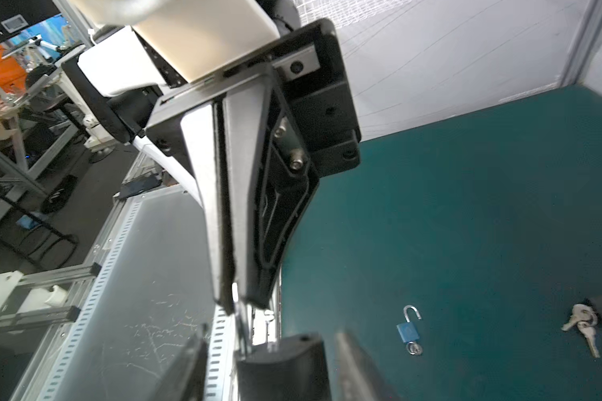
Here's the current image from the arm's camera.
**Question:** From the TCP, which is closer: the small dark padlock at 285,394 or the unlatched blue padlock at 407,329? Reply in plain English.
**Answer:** It would be the small dark padlock.

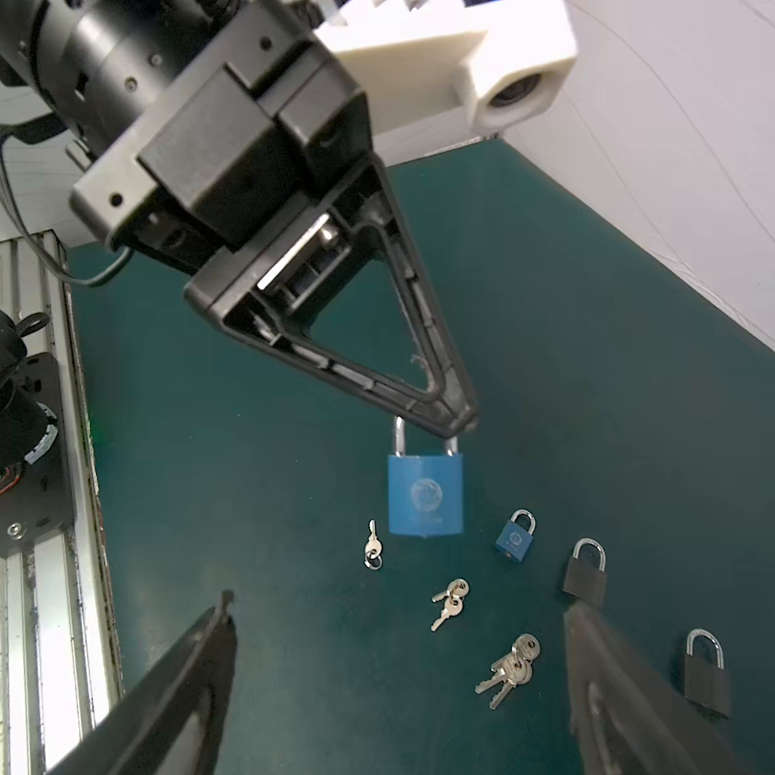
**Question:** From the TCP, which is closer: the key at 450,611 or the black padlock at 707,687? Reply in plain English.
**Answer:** It would be the key.

